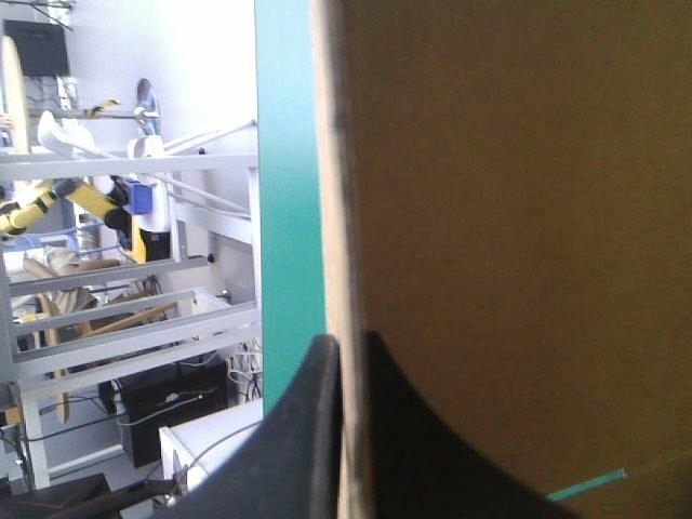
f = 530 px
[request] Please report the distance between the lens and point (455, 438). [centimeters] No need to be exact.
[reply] From where the picture was taken, point (455, 438) is about 8 centimeters away.
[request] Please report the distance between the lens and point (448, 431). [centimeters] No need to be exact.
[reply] From where the picture was taken, point (448, 431) is about 8 centimeters away.
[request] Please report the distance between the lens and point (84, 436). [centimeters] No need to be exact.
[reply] From where the picture was taken, point (84, 436) is about 255 centimeters away.
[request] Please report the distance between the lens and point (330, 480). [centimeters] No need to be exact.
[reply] From where the picture was taken, point (330, 480) is about 7 centimeters away.
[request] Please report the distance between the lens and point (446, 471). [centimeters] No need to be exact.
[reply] From where the picture was taken, point (446, 471) is about 7 centimeters away.
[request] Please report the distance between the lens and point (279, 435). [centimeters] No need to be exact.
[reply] From where the picture was taken, point (279, 435) is about 8 centimeters away.
